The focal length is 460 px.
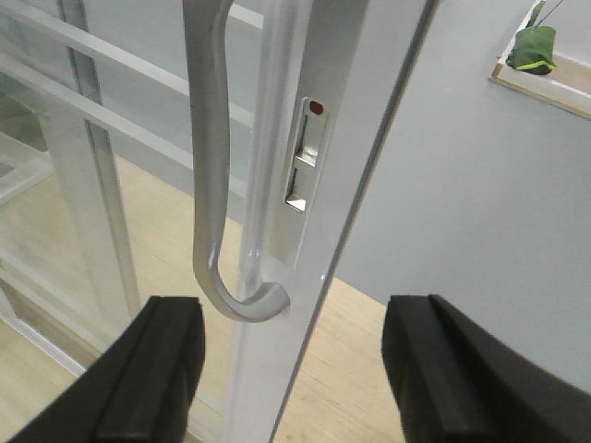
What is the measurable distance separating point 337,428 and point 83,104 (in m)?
0.951

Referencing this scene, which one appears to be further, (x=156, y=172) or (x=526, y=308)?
(x=526, y=308)

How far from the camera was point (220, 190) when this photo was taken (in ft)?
1.096

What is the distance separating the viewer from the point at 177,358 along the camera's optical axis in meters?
0.093

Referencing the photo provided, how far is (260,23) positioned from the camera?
0.266 meters

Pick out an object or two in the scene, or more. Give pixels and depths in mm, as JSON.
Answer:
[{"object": "small lock plate", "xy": [305, 157], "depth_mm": 312}, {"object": "handle", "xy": [208, 176], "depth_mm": 304}]

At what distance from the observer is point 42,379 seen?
3.309 ft

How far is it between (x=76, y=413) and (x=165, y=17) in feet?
0.896

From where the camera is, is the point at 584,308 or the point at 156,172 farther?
the point at 584,308

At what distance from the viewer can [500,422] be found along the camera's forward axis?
7.6 centimetres

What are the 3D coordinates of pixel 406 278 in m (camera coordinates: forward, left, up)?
(1.416, -0.350, -0.226)

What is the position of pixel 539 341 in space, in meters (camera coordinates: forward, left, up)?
(1.323, -0.704, -0.392)

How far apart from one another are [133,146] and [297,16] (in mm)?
212

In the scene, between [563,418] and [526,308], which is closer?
[563,418]

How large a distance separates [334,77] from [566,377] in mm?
1343

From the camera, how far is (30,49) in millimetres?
394

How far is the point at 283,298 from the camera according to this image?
16.20 inches

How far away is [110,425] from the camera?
0.075 meters
